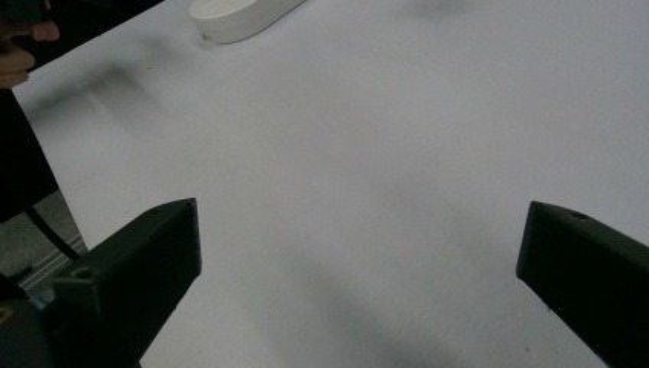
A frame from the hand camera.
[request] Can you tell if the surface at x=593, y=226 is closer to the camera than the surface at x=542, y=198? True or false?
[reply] true
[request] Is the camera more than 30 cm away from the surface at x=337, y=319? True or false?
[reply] false
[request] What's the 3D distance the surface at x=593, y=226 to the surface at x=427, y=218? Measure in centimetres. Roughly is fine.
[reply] 10 cm
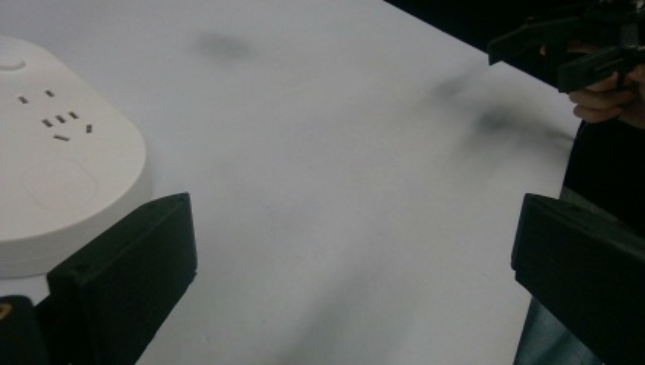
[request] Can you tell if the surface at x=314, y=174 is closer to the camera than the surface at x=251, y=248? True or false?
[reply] false
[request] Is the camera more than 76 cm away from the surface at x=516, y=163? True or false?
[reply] false
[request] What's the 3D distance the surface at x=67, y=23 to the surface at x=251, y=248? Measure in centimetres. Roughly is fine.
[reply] 28 cm
